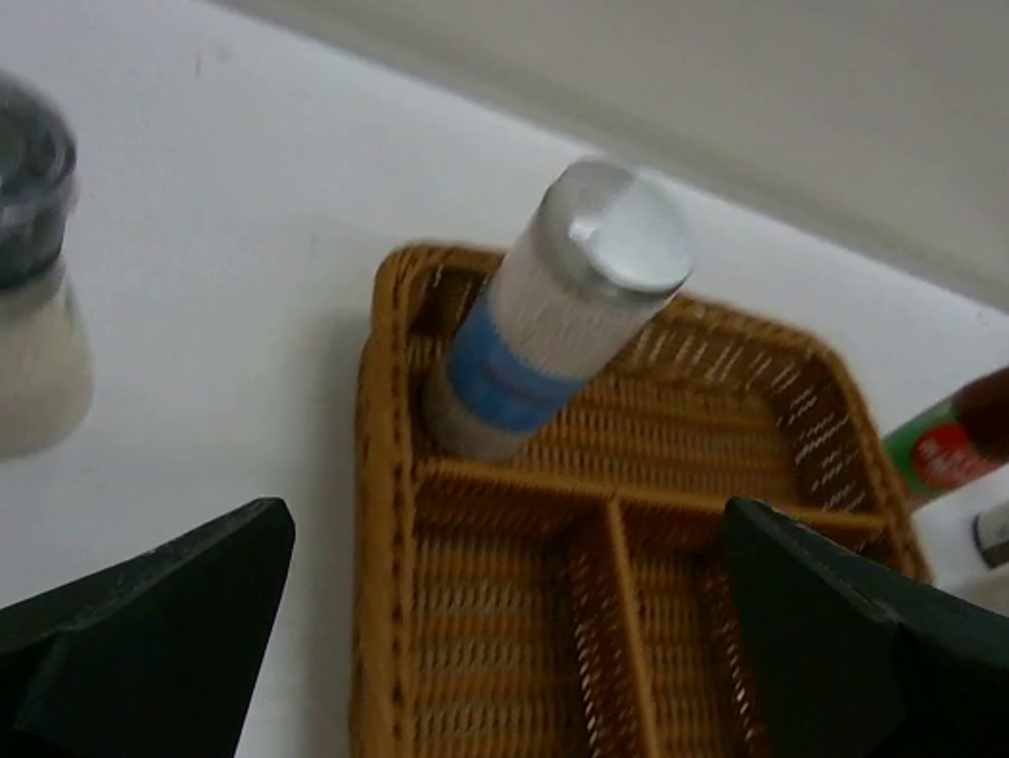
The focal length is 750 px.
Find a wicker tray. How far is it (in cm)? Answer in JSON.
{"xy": [555, 724], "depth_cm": 31.8}
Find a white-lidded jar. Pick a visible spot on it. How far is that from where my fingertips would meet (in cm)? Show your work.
Where the fingertips would meet: pixel (502, 516), depth ≈ 14.9 cm
White-lidded jar: pixel (603, 254), depth ≈ 25.2 cm
Ahead = object depth − fingertip depth = 25.2 − 14.9 = 10.3 cm
Right of the fingertips ≈ 3.0 cm
Down from the fingertips ≈ -7.7 cm
Total distance = √(ahead² + right² + down²) = √(10.3² + 3.0² + (-7.7)²) = 13.2 cm
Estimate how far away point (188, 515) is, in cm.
30.7
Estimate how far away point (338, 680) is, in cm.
29.9
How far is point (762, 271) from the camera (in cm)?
58.2
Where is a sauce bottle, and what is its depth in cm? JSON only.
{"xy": [994, 421], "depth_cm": 42.4}
